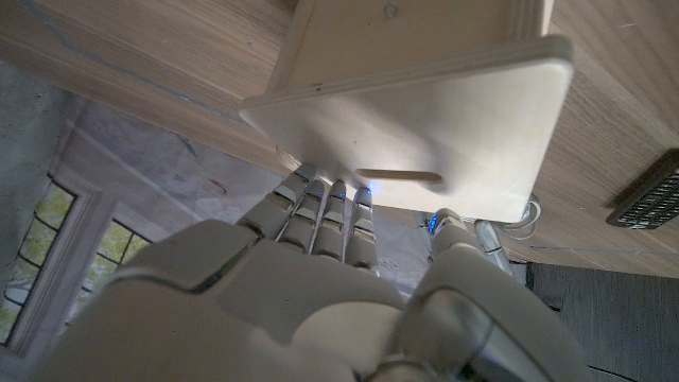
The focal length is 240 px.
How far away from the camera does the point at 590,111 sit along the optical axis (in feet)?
0.82

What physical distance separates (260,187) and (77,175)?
441mm

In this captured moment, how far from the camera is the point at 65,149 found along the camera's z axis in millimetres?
601

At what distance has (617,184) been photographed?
358 millimetres

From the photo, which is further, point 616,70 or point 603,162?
point 603,162

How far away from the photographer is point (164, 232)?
63.5 centimetres

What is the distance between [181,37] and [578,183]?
0.62m

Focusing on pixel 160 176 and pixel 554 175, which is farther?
pixel 160 176

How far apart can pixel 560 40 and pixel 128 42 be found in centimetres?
48.9

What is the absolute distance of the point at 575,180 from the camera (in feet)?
1.24

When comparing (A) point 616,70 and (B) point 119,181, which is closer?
(A) point 616,70

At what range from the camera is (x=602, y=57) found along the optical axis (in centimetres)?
19.6

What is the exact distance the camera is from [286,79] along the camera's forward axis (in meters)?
0.12

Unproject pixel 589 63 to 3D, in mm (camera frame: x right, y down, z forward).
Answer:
(211, -108, 203)

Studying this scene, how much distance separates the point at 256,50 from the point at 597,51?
335mm

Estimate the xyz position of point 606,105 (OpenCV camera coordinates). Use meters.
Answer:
(0.266, -0.087, 0.239)

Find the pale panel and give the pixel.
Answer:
[425, 96]

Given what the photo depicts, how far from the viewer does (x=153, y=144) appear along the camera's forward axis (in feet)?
2.15
